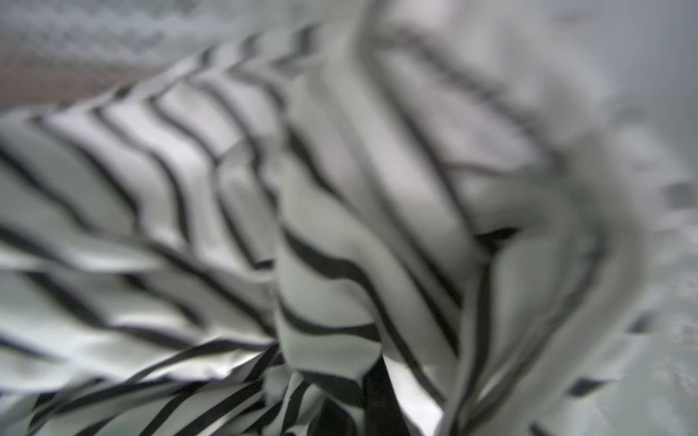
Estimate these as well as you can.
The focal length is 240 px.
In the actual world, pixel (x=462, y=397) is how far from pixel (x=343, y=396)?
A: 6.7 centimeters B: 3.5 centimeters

B

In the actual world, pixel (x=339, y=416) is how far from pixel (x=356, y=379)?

1.0 centimeters.

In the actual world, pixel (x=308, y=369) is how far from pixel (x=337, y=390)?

1.4 centimeters.

